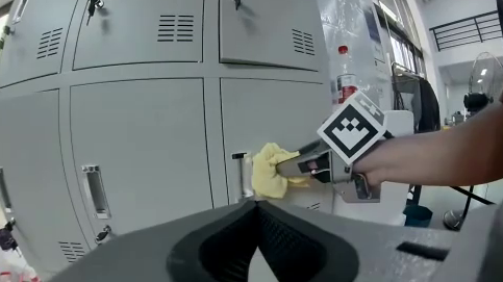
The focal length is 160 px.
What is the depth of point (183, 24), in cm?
26.4
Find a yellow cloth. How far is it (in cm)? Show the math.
Position in the image: (269, 184)
Opposite edges: (265, 145), (285, 193)
Span in pixels = √((285 - 265)² + (193 - 145)²) = 52 px
Real span ≈ 10.3 cm
Distance from the camera = focal length · real span / span in pixels = 160 · 10.3 / 52 = 31.7 cm
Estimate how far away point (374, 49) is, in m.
1.225
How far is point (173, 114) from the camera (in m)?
0.262
